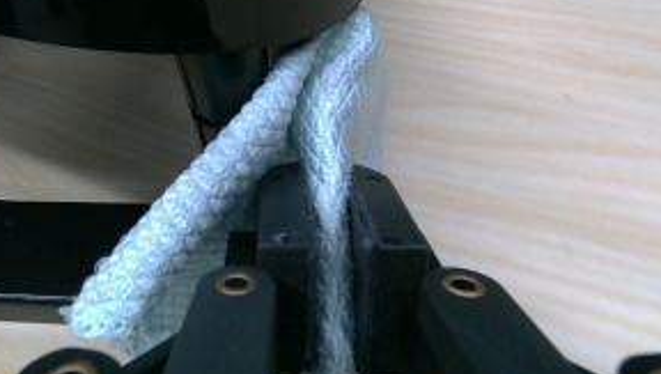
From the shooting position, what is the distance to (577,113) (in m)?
0.205

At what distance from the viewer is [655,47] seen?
0.231 metres

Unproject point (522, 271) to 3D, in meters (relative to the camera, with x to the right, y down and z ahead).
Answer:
(0.057, 0.025, 0.158)

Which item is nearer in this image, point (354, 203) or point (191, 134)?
point (354, 203)

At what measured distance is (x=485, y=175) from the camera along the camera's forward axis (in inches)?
7.26

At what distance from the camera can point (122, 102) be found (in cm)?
21.8

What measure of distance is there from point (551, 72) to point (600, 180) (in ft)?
0.201

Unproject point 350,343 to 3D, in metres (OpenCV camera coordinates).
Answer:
(0.003, 0.025, 0.081)

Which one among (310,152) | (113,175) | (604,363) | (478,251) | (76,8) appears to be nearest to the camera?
(76,8)

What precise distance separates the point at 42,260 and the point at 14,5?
0.095m

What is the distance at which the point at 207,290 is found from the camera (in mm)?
66

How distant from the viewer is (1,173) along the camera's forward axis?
0.621ft

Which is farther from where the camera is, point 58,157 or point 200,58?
point 58,157

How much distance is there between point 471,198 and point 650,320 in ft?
0.192

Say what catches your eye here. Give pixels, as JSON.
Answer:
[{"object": "pale woven rope", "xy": [244, 168]}]

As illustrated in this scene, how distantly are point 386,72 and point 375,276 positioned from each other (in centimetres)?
16.6

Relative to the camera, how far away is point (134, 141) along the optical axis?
0.657ft

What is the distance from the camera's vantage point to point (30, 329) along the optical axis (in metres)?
0.145
